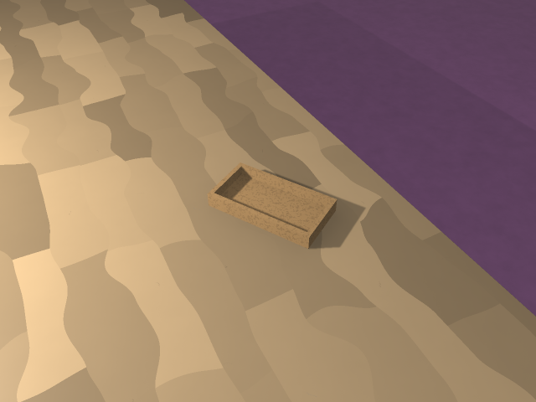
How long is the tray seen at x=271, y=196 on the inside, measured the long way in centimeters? roughly 12.6cm
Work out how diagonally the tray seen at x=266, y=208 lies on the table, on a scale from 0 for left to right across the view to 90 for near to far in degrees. roughly 31°
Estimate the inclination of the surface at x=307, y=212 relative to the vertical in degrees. roughly 90°
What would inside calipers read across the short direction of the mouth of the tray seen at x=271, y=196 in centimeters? roughly 6.0cm
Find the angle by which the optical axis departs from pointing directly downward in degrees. roughly 47°
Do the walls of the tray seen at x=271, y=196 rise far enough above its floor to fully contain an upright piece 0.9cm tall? yes
